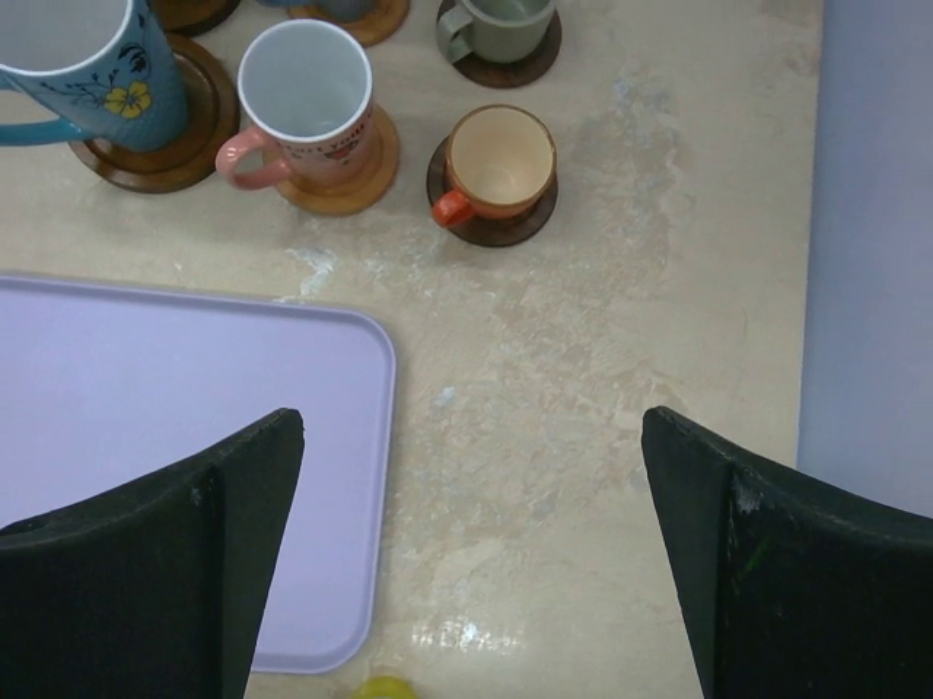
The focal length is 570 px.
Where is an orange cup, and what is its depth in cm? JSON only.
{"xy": [500, 146], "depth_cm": 34.0}
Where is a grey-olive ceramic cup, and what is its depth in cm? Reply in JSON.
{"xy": [497, 29], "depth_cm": 35.6}
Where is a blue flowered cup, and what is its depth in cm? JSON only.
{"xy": [92, 58], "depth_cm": 26.7}
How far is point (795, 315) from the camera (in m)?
0.410
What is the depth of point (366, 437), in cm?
36.8
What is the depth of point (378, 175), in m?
0.385
